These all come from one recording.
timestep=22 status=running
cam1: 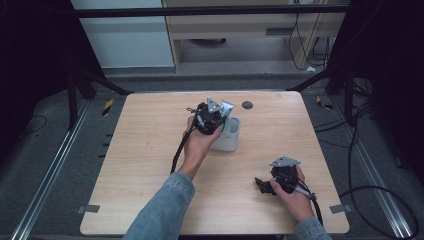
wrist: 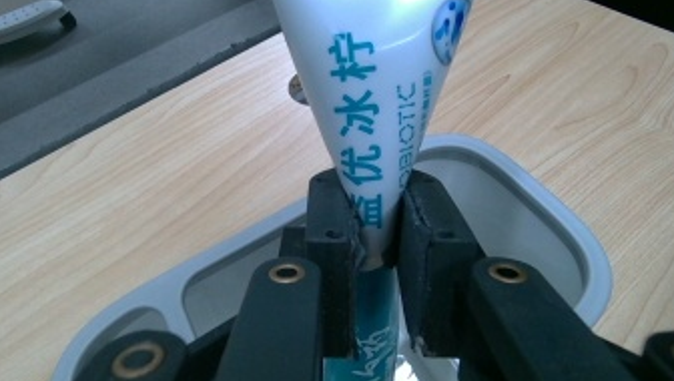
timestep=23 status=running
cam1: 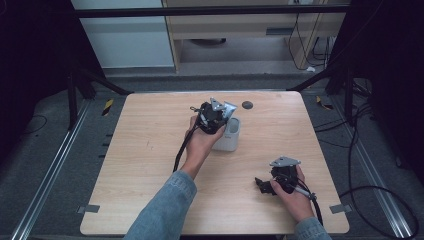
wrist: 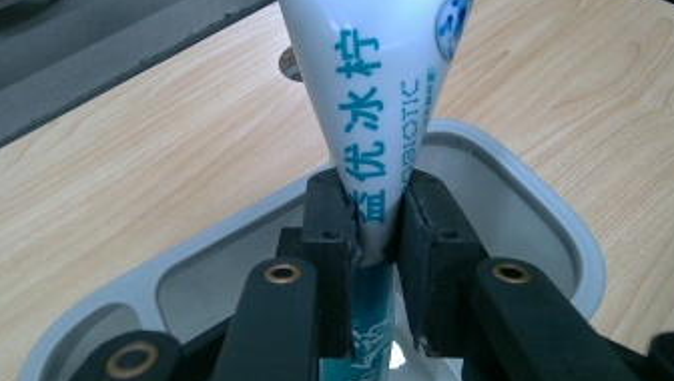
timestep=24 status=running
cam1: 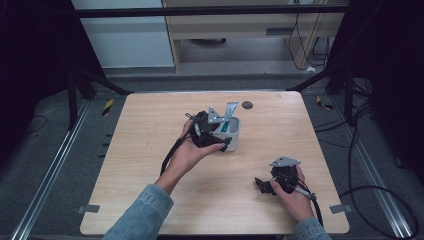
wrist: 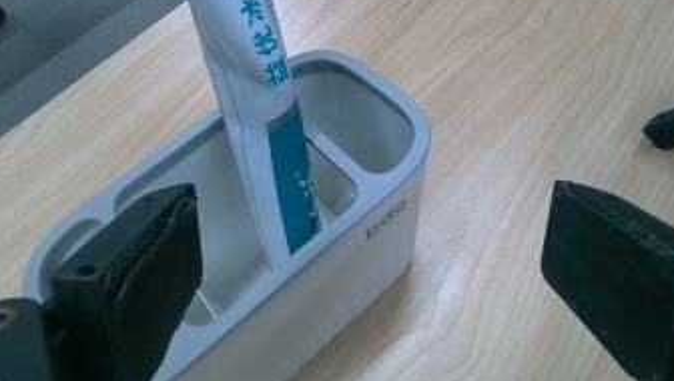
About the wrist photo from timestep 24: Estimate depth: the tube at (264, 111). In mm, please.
About 148 millimetres.
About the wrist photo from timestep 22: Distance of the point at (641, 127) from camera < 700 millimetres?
Yes.
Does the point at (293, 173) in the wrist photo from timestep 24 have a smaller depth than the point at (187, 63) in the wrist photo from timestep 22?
Yes.
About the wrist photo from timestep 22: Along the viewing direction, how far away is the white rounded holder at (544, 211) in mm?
About 136 millimetres.
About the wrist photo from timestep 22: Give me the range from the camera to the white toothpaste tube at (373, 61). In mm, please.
About 72 millimetres.
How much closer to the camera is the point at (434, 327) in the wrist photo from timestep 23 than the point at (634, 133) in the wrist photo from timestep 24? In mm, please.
193 millimetres.
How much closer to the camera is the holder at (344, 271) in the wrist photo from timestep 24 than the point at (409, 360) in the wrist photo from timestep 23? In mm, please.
41 millimetres.
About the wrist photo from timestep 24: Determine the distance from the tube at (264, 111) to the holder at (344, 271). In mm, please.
About 68 millimetres.
